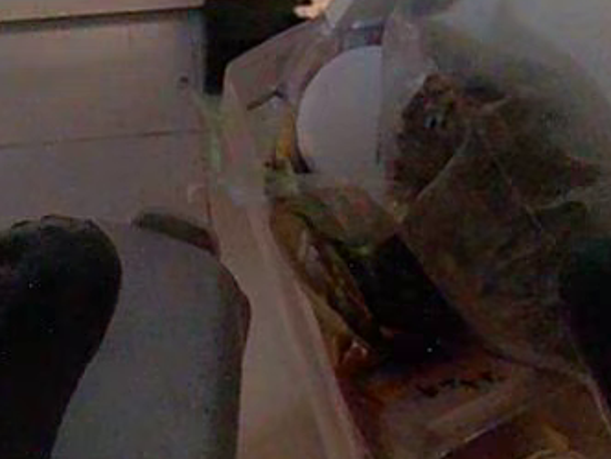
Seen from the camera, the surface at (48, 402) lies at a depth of 8.1 centimetres.
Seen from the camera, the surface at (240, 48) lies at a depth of 50.9 centimetres.
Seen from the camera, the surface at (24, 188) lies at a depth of 50.6 centimetres.
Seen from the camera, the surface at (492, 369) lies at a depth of 28.1 centimetres.
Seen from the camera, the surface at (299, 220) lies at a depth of 31.0 centimetres.
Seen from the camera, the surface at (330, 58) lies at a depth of 37.1 centimetres.
